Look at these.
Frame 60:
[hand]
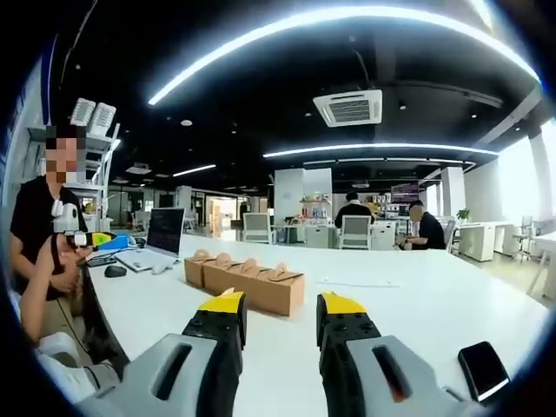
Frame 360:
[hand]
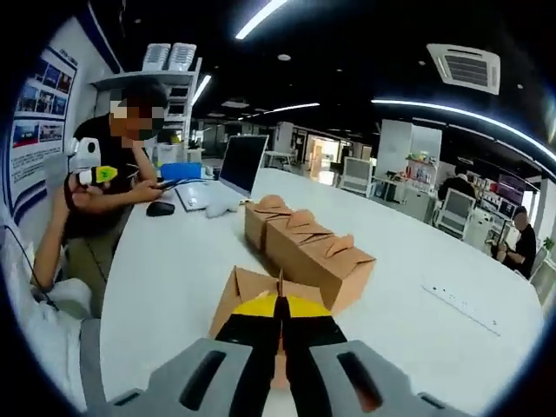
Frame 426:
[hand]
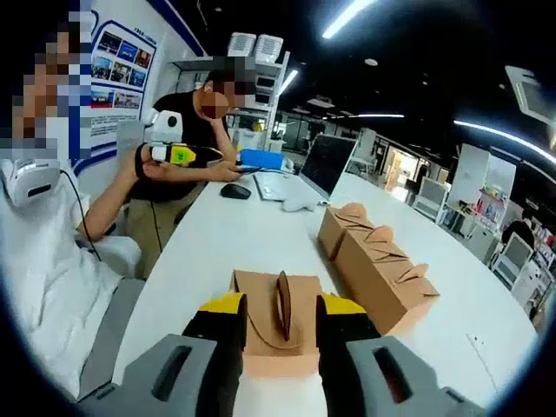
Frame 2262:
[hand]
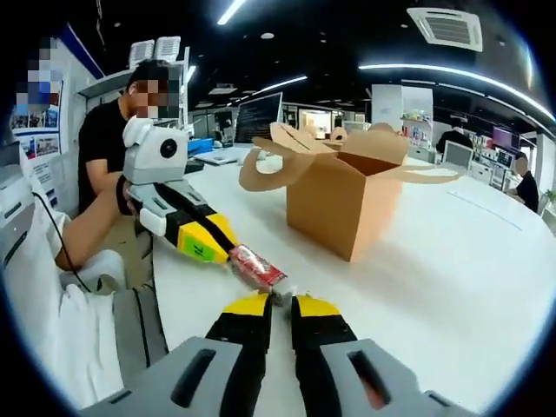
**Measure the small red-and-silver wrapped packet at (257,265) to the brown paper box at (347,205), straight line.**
0.3 feet

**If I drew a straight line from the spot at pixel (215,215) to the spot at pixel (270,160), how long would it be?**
1.6 feet

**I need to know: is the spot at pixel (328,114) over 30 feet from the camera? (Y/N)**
N

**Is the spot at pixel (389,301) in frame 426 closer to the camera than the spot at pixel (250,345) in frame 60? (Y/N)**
Y

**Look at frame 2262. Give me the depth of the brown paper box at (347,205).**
0.5 feet

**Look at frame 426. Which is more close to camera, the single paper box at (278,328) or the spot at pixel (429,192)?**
the single paper box at (278,328)

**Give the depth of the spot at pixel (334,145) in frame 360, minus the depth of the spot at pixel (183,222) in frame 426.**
15.6 feet

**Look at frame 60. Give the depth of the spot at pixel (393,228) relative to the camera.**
9.1 feet

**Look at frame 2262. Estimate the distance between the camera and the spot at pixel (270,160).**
2.0 feet

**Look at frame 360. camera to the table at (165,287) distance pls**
0.8 feet

